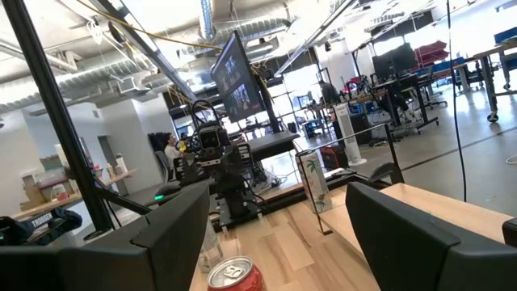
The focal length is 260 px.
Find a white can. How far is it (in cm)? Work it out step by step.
Pixel: (309, 166)
Opposite edges: (303, 185), (324, 179)
Size in the image = sqrt((324 - 303)^2 + (185 - 179)^2) = 22 px
True size ≈ 5.2 cm
Distance from the camera = focal length * true size / size in the image = 260 * 5.2 / 22 = 61.5 cm
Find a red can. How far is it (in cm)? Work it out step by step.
Pixel: (236, 275)
Opposite edges: (209, 273), (261, 273)
Size in the image = 261 - 209 = 52 px
True size ≈ 6.0 cm
Distance from the camera = focal length * true size / size in the image = 260 * 6.0 / 52 = 30.0 cm
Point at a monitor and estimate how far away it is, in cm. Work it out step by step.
Pixel: (232, 75)
Opposite edges: (223, 50), (248, 115)
Size in the image = sqrt((248 - 223)^2 + (115 - 50)^2) = 70 px
True size ≈ 35.3 cm
Distance from the camera = focal length * true size / size in the image = 260 * 35.3 / 70 = 131.1 cm
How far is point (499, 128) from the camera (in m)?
3.283
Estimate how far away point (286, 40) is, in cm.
520.5
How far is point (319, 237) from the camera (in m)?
0.547
